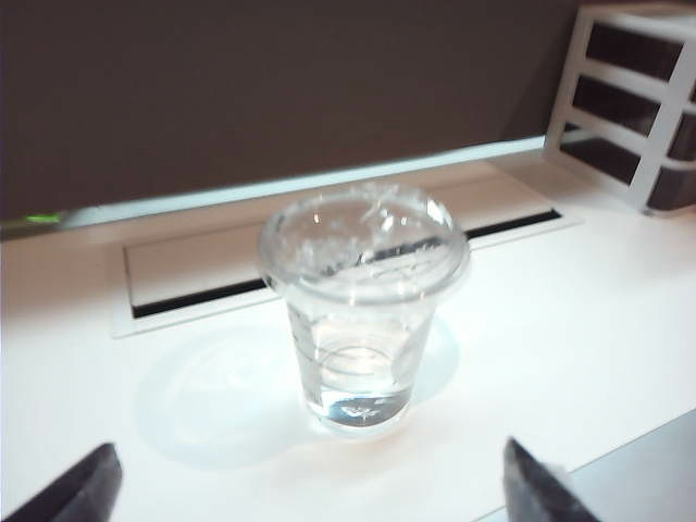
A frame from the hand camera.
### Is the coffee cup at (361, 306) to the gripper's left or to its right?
Pretty sure it's right.

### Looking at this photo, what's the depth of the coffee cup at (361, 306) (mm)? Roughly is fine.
Close to 194 mm.

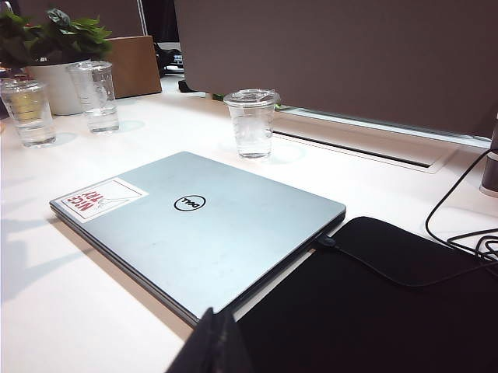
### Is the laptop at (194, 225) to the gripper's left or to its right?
Pretty sure it's left.

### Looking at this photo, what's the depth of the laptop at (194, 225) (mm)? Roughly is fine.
Close to 406 mm.

